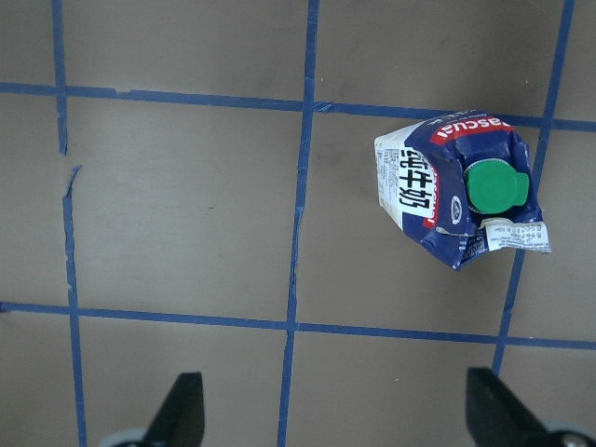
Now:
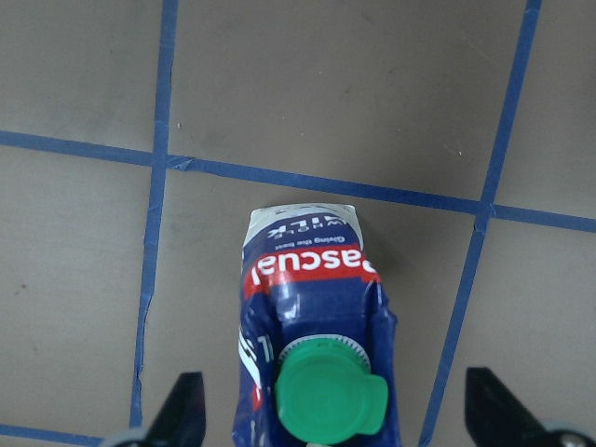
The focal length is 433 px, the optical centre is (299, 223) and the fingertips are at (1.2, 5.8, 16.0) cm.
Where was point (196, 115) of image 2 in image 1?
[334, 70]
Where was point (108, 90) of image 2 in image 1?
[271, 59]
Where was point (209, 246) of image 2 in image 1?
[344, 167]
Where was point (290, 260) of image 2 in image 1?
[460, 125]
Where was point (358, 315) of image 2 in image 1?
[505, 148]
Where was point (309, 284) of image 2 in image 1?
[475, 135]
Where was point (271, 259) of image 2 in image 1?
[449, 126]
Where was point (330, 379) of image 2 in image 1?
[497, 176]
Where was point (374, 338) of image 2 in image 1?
[516, 158]
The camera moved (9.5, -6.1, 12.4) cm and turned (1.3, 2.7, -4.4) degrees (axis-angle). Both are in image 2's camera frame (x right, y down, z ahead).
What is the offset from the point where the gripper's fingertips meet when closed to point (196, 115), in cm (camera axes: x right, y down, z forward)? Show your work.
Same point in image 1: (334, 70)
Lens distortion: small
Without the rotation = (334, 70) rotated by (-1.3, -2.7, 4.4) degrees = (324, 84)
Shift in x = 324 - 196 = 128 px
Pixels from centre = 324 - 299 = 25 px
Depth = (focal length * move right - pixels from centre * move ahead) / shift = (433 * 9.5 - 25 * 12.4) / 128 = (4113.5 - 310) / 128 = 3803.5 / 128 = 29.7 cm
Right of the camera = (x - centre x) * depth / focal length = (196 - 299) * 29.7 / 433 = -7.1 cm
Down from the camera = (y - centre y) * depth / focal length = (115 - 223) * 29.7 / 433 = -7.4 cm
Offset = (right, down, depth) - fingertips = (-7.1, -7.4, 29.7) - (1.2, 5.8, 16.0) = (-8.3, -13.2, 13.7) cm
Between the fingers? no
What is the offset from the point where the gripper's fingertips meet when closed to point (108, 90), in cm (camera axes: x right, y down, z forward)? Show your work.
Same point in image 1: (271, 59)
Lens distortion: small
Without the rotation = (271, 59) rotated by (-1.3, -2.7, 4.4) degrees = (263, 67)
Shift in x = 263 - 108 = 155 px
Pixels from centre = 263 - 299 = -36 px
Depth = (focal length * move right - pixels from centre * move ahead) / shift = (433 * 9.5 - (-36) * 12.4) / 155 = (4113.5 - (-446.4)) / 155 = 4559.9 / 155 = 29.4 cm
Right of the camera = (x - centre x) * depth / focal length = (108 - 299) * 29.4 / 433 = -13.0 cm
Down from the camera = (y - centre y) * depth / focal length = (90 - 223) * 29.4 / 433 = -9.0 cm
Offset = (right, down, depth) - fingertips = (-13.0, -9.0, 29.4) - (1.2, 5.8, 16.0) = (-14.2, -14.8, 13.4) cm
Between the fingers? no
